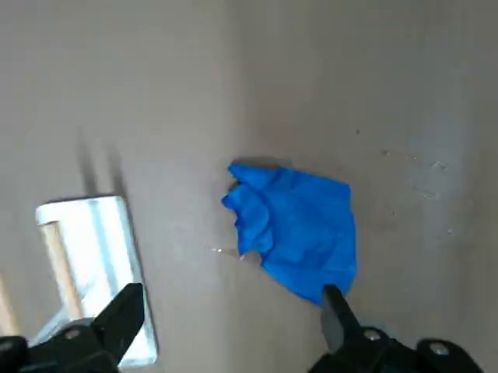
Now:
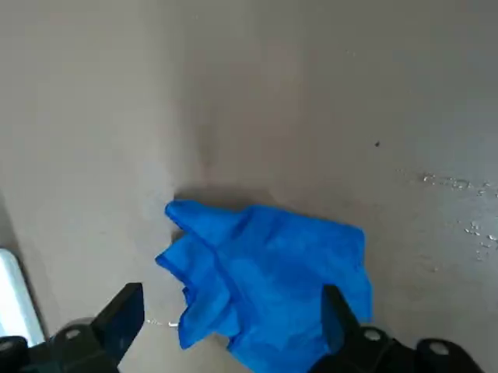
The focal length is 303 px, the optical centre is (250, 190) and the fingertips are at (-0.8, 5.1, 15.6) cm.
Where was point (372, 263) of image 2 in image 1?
[355, 206]
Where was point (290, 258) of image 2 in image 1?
[305, 201]
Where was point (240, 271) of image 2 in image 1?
[275, 207]
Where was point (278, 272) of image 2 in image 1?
[298, 209]
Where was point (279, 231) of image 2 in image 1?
[298, 184]
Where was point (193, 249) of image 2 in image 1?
[245, 193]
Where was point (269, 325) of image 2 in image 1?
[291, 244]
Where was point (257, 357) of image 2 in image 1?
[282, 269]
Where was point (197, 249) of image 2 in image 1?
[248, 194]
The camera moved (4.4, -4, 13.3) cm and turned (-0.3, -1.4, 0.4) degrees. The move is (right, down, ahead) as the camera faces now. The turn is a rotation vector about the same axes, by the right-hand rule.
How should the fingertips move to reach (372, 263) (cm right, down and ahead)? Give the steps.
Same point in image 1: (355, 206)
Lens distortion: small
With the camera's turn undone = (355, 206) rotated by (0.3, 1.4, -0.4) degrees = (363, 204)
Disparity in y = 204 - 263 = -59 px
Pixels from centre = 204 - 190 = 14 px
Depth = (focal length * move down - pixels from centre * move ahead) / disparity = (303 * (-4) - 14 * 13.3) / (-59) = (-1212 - 186.2) / (-59) = -1398.2 / (-59) = 23.7 cm
Right of the camera = (x - centre x) * depth / focal length = (372 - 250) * 23.7 / 303 = 9.5 cm
Down from the camera = (y - centre y) * depth / focal length = (263 - 190) * 23.7 / 303 = 5.7 cm
Offset = (right, down, depth) - fingertips = (9.5, 5.7, 23.7) - (-0.8, 5.1, 15.6) = (10.3, 0.6, 8.1) cm
Between the fingers? no
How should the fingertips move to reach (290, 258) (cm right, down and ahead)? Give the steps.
Same point in image 1: (305, 201)
Lens distortion: small
With the camera's turn undone = (305, 201) rotated by (0.3, 1.4, -0.4) degrees = (313, 199)
Disparity in y = 199 - 258 = -59 px
Pixels from centre = 199 - 190 = 9 px
Depth = (focal length * move down - pixels from centre * move ahead) / disparity = (303 * (-4) - 9 * 13.3) / (-59) = (-1212 - 119.7) / (-59) = -1331.7 / (-59) = 22.6 cm
Right of the camera = (x - centre x) * depth / focal length = (290 - 250) * 22.6 / 303 = 3.0 cm
Down from the camera = (y - centre y) * depth / focal length = (258 - 190) * 22.6 / 303 = 5.1 cm
Offset = (right, down, depth) - fingertips = (3.0, 5.1, 22.6) - (-0.8, 5.1, 15.6) = (3.8, 0.0, 7.0) cm
Between the fingers? no
